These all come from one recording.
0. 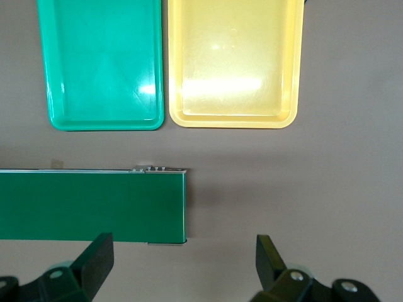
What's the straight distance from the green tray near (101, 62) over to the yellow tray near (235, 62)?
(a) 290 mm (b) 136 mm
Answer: a
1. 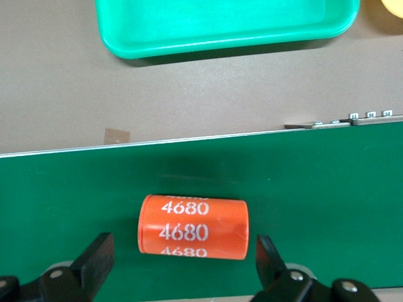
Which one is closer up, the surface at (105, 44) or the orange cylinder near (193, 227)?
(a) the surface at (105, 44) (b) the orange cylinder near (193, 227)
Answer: b
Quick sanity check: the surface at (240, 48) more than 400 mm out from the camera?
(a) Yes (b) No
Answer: b
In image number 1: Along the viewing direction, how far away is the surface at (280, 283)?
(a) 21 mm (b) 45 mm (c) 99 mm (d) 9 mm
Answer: c
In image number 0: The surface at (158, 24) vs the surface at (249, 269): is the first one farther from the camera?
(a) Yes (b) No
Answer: b
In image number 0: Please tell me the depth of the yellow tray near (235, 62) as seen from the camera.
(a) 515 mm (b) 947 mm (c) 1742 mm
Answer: a
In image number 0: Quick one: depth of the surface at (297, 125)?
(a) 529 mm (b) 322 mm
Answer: a
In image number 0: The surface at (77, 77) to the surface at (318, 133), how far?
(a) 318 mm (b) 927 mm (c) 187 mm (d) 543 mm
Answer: d
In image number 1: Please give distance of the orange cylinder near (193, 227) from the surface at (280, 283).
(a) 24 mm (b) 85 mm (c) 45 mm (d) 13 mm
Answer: b
